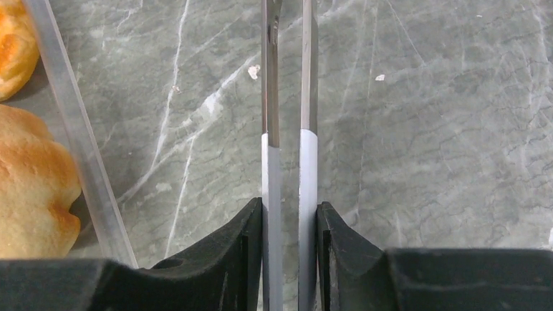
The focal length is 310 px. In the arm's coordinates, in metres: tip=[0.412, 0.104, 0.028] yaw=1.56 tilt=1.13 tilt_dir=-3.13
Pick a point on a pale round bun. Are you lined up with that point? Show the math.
Pale round bun: pixel (38, 189)
Where the gripper would land if it went straight down: (295, 214)
Offset right in the picture ≈ -0.100 m
Offset up in the picture ≈ 0.005 m
Picture right, in the arm's axes = (cos(yaw), sin(yaw)) = (cos(1.56), sin(1.56)) = (0.011, 1.000)
Picture up, in the arm's axes = (-sin(yaw), cos(yaw)) = (-1.000, 0.011)
Move = offset right × picture right + offset up × picture up = -0.100 × (0.011, 1.000) + 0.005 × (-1.000, 0.011) = (-0.006, -0.100) m
Target = tip + move = (0.412, 0.104) + (-0.006, -0.100) = (0.406, 0.004) m
Length of the move = √((-0.006)² + (-0.100)²) = 0.100 m
Lined up (within 0.02 m)? 0.100 ≥ 0.02, so no
